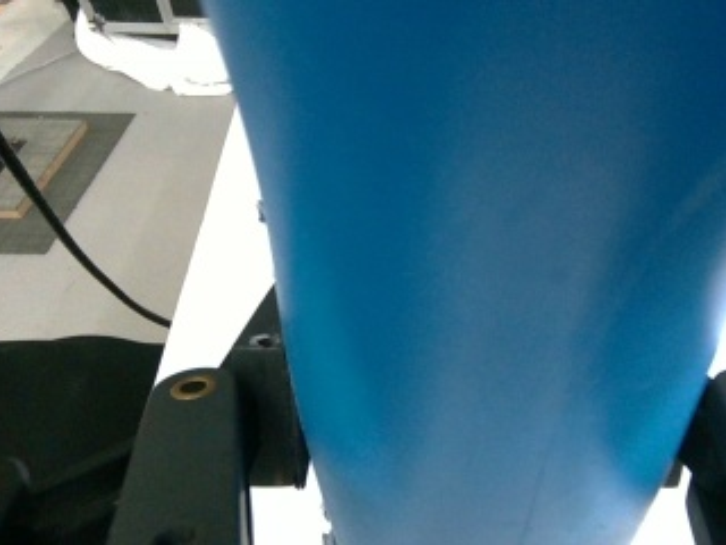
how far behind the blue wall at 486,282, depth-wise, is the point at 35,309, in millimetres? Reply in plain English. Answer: Estimated 1104 mm.
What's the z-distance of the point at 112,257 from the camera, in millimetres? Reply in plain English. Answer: Around 1267 mm.
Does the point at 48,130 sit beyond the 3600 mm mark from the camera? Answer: nope
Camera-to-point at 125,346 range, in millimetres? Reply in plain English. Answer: Around 373 mm.
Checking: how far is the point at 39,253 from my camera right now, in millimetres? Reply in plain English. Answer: 1266 mm, roughly.
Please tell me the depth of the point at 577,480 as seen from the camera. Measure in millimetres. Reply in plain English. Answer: 62 mm.
